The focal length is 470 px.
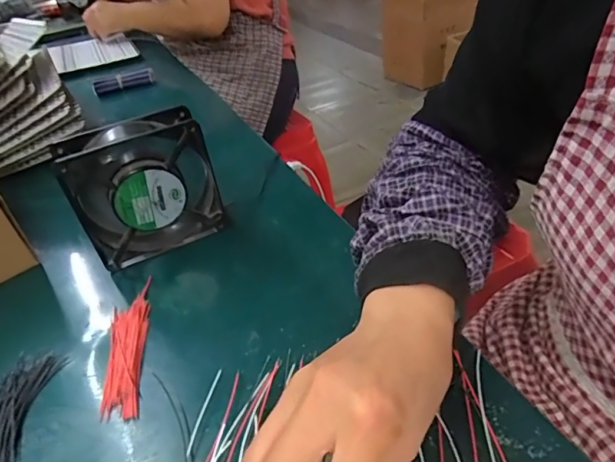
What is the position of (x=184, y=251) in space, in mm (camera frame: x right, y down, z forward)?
(-117, 20, 444)

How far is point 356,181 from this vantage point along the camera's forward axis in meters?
1.750

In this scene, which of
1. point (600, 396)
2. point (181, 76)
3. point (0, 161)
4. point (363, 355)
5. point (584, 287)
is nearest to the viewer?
point (363, 355)

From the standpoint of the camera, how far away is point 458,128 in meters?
0.364

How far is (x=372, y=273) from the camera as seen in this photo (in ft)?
1.016

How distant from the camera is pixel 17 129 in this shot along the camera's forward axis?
1.881 ft

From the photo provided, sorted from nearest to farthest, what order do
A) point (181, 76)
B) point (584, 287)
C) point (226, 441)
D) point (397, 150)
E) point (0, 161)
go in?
point (584, 287)
point (226, 441)
point (397, 150)
point (0, 161)
point (181, 76)

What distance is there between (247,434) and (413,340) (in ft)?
0.402

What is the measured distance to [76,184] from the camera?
0.372 meters

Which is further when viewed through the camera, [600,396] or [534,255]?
[534,255]

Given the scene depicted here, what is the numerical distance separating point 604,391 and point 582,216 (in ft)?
0.506

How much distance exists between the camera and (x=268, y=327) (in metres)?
0.360

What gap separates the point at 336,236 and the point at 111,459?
0.244 m

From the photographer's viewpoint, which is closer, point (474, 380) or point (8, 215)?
point (474, 380)

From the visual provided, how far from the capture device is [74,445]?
303mm

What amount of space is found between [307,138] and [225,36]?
0.340 metres

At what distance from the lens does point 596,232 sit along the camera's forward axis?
0.240 meters

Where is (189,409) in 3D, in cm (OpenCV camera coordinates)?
(-7.9, 11.9, 31.2)

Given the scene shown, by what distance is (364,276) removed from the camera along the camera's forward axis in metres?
0.317

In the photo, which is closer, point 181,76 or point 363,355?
point 363,355

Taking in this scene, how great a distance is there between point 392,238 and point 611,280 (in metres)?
0.122

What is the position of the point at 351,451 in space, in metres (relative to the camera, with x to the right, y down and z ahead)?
(0.019, 0.096, 0.202)

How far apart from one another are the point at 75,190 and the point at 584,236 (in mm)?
359
